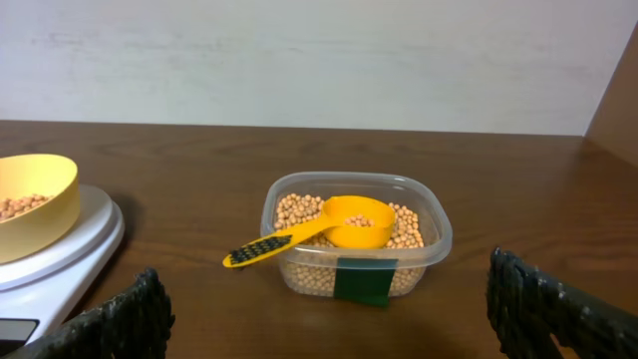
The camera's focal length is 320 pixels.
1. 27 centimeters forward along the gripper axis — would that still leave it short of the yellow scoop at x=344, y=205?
no
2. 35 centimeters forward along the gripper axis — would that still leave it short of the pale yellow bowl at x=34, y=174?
no
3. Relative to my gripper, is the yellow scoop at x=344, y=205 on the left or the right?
Looks like right.
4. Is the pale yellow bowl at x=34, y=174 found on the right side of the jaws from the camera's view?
no
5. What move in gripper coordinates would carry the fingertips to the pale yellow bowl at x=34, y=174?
It's 28.3 centimeters left, 5.8 centimeters down and 21.8 centimeters forward.
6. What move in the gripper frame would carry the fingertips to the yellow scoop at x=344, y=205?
In the end effector's own frame, reaching the yellow scoop at x=344, y=205 takes a move of 2.6 centimeters right, 8.3 centimeters down and 20.1 centimeters forward.
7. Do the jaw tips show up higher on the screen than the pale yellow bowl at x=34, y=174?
No.
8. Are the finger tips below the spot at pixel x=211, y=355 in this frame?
No.
